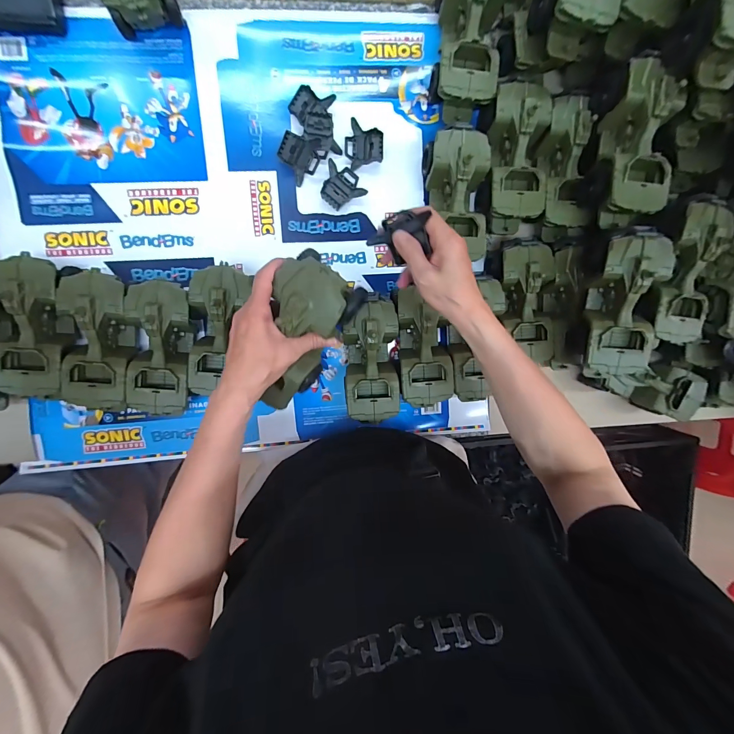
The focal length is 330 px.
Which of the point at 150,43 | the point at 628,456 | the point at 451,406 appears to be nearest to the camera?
the point at 150,43

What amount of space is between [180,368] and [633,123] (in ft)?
2.167

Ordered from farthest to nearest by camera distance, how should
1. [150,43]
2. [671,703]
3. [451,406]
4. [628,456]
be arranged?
[628,456]
[451,406]
[150,43]
[671,703]

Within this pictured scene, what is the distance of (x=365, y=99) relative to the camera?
486 mm

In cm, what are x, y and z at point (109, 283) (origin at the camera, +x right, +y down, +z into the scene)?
(-33.2, -10.8, 42.8)

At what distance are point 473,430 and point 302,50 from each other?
62.7 centimetres

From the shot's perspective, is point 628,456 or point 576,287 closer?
point 576,287

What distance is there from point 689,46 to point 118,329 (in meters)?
0.765

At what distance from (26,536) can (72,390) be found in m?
0.175

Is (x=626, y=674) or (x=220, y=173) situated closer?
(x=626, y=674)

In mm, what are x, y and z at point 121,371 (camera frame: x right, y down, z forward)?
(-329, 6, 445)

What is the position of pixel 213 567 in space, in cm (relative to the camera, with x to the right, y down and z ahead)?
(-14.7, 19.2, 31.8)

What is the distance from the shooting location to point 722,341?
493 millimetres

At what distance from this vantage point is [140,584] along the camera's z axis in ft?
0.960

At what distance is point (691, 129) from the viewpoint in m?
0.434

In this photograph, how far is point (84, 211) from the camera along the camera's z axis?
18.39 inches

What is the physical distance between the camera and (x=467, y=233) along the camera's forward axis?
1.574ft

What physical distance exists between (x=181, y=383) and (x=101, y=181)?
30.8cm

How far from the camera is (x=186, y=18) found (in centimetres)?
44.6

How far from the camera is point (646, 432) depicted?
46.39 inches

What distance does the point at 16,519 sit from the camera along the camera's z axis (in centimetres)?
42.3

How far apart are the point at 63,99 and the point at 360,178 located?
40.7 centimetres
